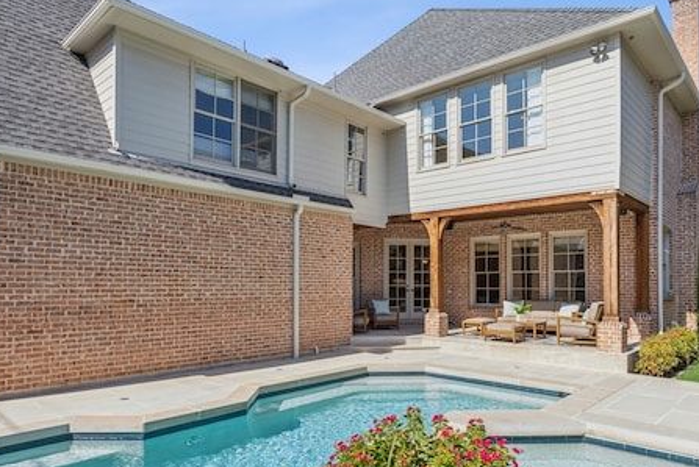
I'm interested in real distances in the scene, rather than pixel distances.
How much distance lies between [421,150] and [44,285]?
8288mm

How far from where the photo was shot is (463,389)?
8.12 m

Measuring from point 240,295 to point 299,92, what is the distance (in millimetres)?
4435

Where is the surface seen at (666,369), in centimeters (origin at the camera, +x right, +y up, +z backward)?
(548, -235, -809)

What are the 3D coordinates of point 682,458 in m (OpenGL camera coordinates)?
(3.32, -2.24, -4.66)

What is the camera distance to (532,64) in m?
9.89

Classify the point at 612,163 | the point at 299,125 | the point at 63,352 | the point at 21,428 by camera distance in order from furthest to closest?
the point at 299,125 > the point at 612,163 > the point at 63,352 > the point at 21,428

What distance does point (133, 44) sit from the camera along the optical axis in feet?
27.3

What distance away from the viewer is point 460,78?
10892 millimetres

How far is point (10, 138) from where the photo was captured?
22.1 feet

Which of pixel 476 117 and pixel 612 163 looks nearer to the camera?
pixel 612 163

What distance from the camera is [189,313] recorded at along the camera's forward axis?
8.47 m

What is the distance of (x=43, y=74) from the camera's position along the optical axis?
8.10m

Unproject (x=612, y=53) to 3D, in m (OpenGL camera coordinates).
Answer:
(4.86, 3.32, -8.72)

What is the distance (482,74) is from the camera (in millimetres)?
10598

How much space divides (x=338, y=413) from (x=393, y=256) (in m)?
8.18

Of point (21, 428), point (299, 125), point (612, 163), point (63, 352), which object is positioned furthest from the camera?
point (299, 125)

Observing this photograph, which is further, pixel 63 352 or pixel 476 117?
pixel 476 117

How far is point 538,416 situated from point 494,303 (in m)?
7.88

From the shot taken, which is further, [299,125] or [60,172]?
[299,125]

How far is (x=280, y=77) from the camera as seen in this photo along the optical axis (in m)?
9.93

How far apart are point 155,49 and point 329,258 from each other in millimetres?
5208

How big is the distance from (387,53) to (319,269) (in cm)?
817
